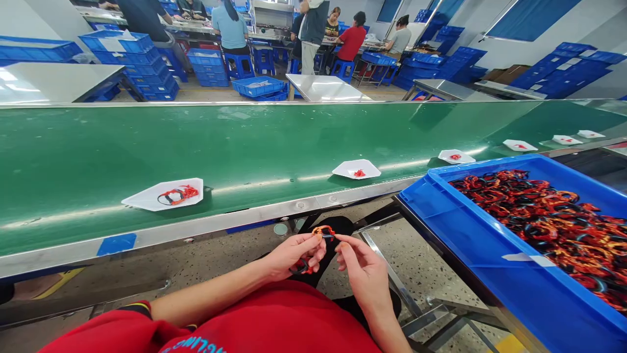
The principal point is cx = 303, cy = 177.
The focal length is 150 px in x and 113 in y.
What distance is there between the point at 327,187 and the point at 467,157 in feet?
1.84

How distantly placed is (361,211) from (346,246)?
100.0cm

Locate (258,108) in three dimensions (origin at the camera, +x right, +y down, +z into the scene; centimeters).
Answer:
(-18.6, -37.7, 63.3)

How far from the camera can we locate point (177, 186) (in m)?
0.33

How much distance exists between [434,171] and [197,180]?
50.7cm

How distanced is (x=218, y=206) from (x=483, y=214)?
0.49 metres

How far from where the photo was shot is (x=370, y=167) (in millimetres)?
432

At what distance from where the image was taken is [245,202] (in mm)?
338

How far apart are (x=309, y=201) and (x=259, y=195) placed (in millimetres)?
117

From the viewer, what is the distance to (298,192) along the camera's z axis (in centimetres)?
36.5

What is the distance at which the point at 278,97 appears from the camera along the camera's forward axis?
222.8 cm

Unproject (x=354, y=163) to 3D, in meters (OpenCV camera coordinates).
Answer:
(0.143, -0.054, 0.432)

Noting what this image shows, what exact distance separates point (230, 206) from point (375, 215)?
0.45 m

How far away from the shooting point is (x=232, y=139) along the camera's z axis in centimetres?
48.8

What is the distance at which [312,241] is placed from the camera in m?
0.27

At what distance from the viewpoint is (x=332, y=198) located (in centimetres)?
35.8

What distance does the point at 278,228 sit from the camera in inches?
32.50

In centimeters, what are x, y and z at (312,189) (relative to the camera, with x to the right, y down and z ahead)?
(2.3, 3.8, 38.0)
